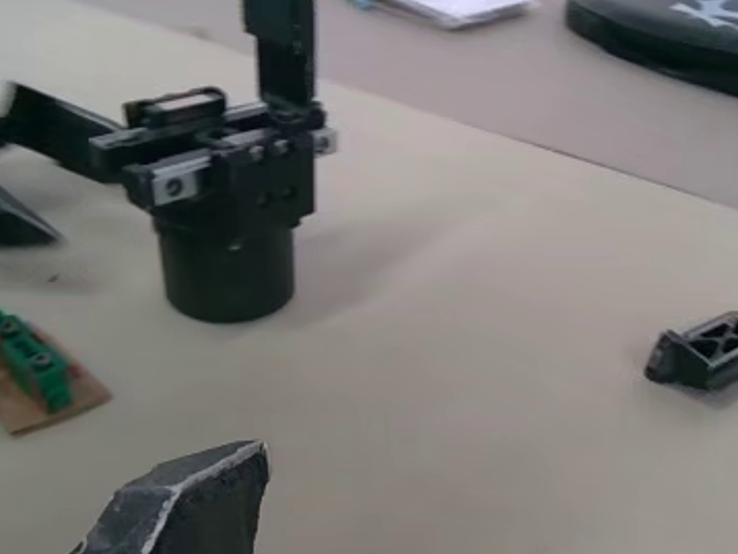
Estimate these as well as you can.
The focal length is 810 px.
<question>how long is the thick black cylinder at pixel (217, 283) actually, not in the image
In m, please.</question>
<answer>0.044 metres</answer>
<question>will need to grip the thick black cylinder at pixel (217, 283), how wide is it
In m, please.</question>
<answer>0.028 metres</answer>
